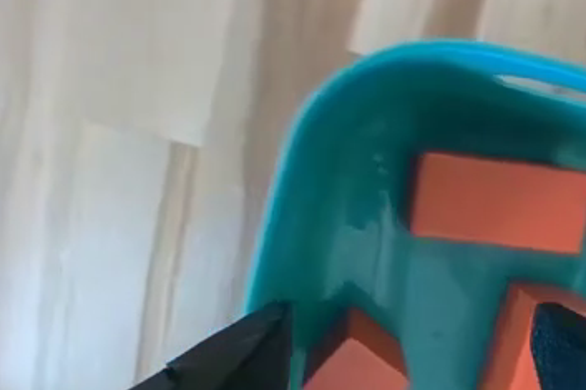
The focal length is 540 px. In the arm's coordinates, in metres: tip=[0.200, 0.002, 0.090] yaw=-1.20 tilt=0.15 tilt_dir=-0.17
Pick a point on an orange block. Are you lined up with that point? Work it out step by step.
Orange block: at (515, 204)
Where the gripper would land: (380, 226)
Gap right in the picture: about 0.044 m
Gap up in the picture: about 0.013 m
Picture right, in the arm's axes = (cos(yaw), sin(yaw)) = (cos(-1.20), sin(-1.20)) = (0.362, -0.932)
Picture up, in the arm's axes = (-sin(yaw), cos(yaw)) = (0.932, 0.362)
Move = gap right * picture right + gap up * picture up = 0.044 * (0.362, -0.932) + 0.013 * (0.932, 0.362) = (0.028, -0.036) m
New position = tip + move = (0.200, 0.002) + (0.028, -0.036) = (0.228, -0.034) m
Distance to move = sqrt(0.028^2 + (-0.036)^2) = 0.046 m
Lined up (within 0.02 m)? 0.046 >= 0.02, so no
